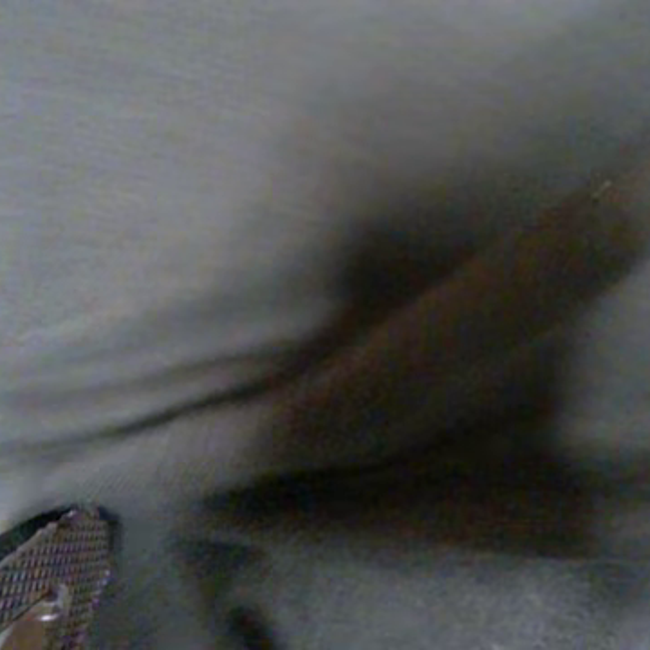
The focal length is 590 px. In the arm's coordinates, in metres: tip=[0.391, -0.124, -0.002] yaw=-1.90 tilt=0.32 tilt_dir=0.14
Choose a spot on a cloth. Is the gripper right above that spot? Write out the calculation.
Cloth: at (148, 188)
Where the gripper would land: (390, 517)
Error right in the image: about -0.041 m
Error up in the image: about 0.056 m
Image right, in the arm's axes = (cos(yaw), sin(yaw)) = (cos(-1.90), sin(-1.90)) = (-0.323, -0.946)
Image up, in the arm's axes = (-sin(yaw), cos(yaw)) = (0.946, -0.323)
Move = error right * image right + error up * image up = -0.041 * (-0.323, -0.946) + 0.056 * (0.946, -0.323) = (0.066, 0.021) m
Goal = tip + move = (0.391, -0.124) + (0.066, 0.021) = (0.457, -0.103) m
Distance to move = sqrt(0.066^2 + 0.021^2) = 0.069 m
Lined up (within 0.02 m)? 0.069 >= 0.02, so no
